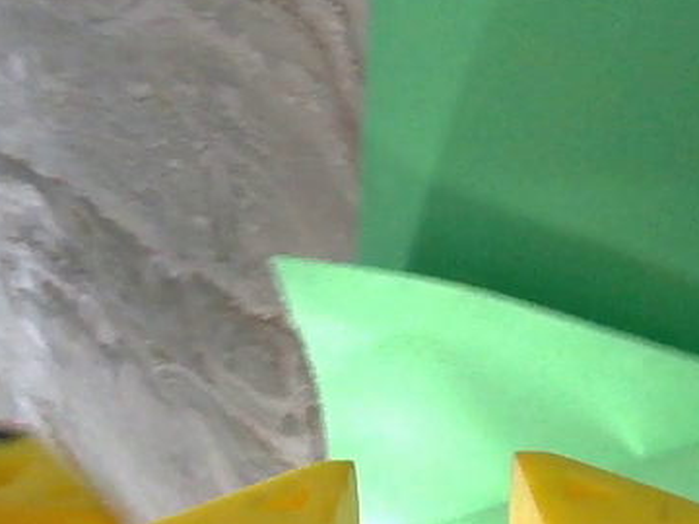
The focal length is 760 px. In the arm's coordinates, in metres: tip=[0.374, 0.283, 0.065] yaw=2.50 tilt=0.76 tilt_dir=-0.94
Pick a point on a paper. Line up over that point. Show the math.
Paper: at (678, 32)
Spot straight below the gripper: (608, 374)
Offset right in the image ≈ 0.007 m
Offset up in the image ≈ 0.055 m
Image right, in the arm's axes = (cos(yaw), sin(yaw)) = (cos(2.50), sin(2.50)) = (-0.801, 0.598)
Image up, in the arm's axes = (-sin(yaw), cos(yaw)) = (-0.598, -0.801)
Move = offset right · image right + offset up · image up = 0.007 · (-0.801, 0.598) + 0.055 · (-0.598, -0.801) = (-0.038, -0.040) m
New position = tip + move = (0.374, 0.283) + (-0.038, -0.040) = (0.336, 0.243) m
Distance to move = √((-0.038)² + (-0.040)²) = 0.055 m
Lined up already (within 0.02 m)? 0.055 ≥ 0.02, so no
